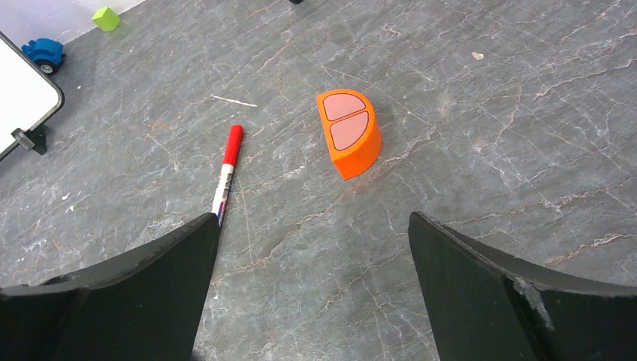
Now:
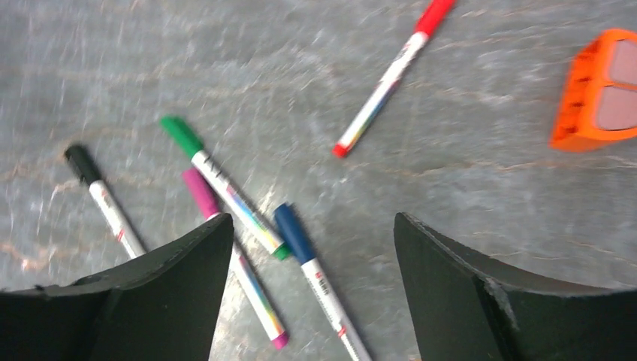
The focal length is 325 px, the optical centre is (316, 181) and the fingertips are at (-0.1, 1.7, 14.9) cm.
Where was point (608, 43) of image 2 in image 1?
[321, 103]
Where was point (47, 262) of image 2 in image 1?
out of view
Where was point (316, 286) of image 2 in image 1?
out of view
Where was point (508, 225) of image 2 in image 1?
[348, 253]
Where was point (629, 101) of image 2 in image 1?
[345, 126]
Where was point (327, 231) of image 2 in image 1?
[218, 349]
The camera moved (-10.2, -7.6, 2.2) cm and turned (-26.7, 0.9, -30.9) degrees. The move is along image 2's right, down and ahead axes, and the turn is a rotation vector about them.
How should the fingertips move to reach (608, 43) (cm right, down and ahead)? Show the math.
Match in image 1: (321, 103)
Lens distortion: small
With the camera's turn undone = (321, 103) rotated by (26.7, -0.9, 30.9) degrees = (413, -66)
Shift in x = 413 - 608 = -195 px
Pixels from centre = 413 - 316 = 97 px
Depth = (focal length · move right - pixels from centre · move ahead) / shift = (325 · (-10.2) - 97 · 2.2) / (-195) = (-3315 - 213.4) / (-195) = -3528.4 / (-195) = 18.1 cm
Right of the camera = (x - centre x) · depth / focal length = (608 - 316) · 18.1 / 325 = 16.3 cm
Down from the camera = (y - centre y) · depth / focal length = (43 - 181) · 18.1 / 325 = -7.7 cm
From the fingertips = (right, down, depth) - fingertips = (16.3, -7.7, 18.1) - (-0.1, 1.7, 14.9) = (16.4, -9.4, 3.2) cm
Between the fingers? no
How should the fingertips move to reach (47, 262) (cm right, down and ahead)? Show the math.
Match in image 1: out of view, so can't triangulate
Depth by eye ≈ 25.9 cm
Right of the camera ≈ -21.7 cm
Down from the camera ≈ 6.5 cm
From the fingertips = (right, down, depth) - fingertips = (-21.7, 6.5, 25.9) - (-0.1, 1.7, 14.9) = (-21.6, 4.8, 11.0) cm
Between the fingers? no
